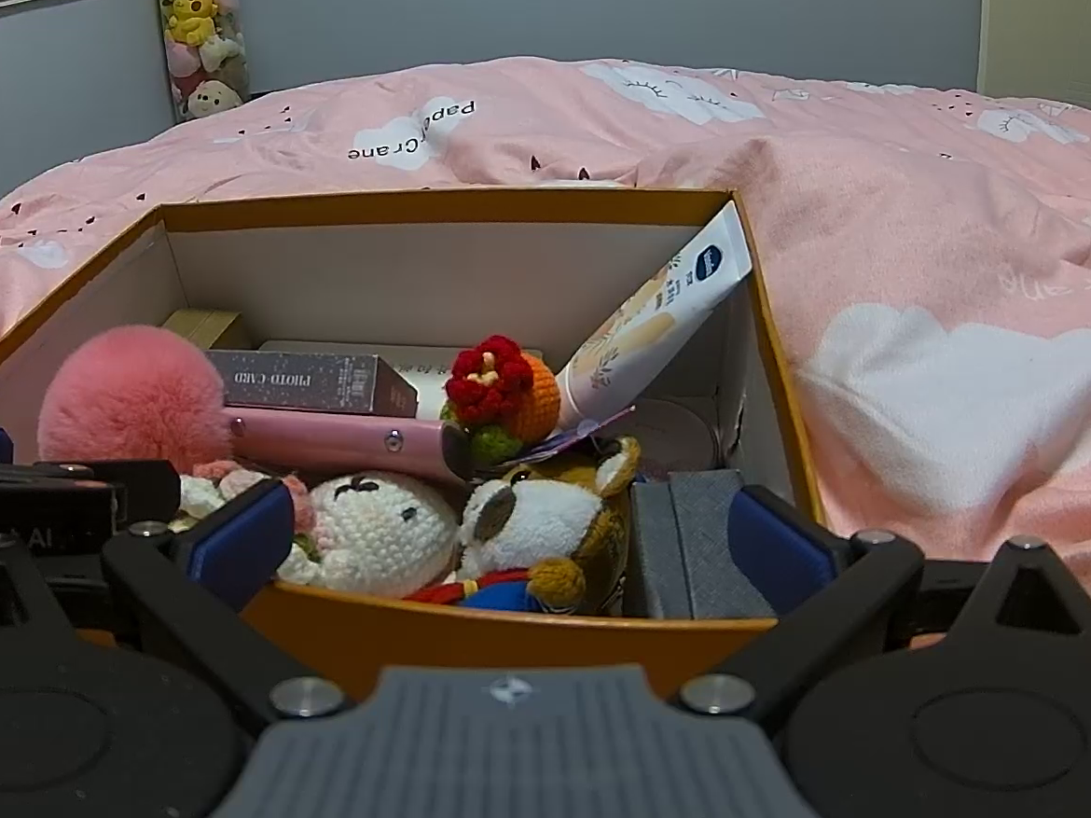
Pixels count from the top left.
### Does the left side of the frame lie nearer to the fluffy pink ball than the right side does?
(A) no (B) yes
(B)

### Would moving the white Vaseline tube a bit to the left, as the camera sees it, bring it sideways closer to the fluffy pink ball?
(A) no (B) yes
(B)

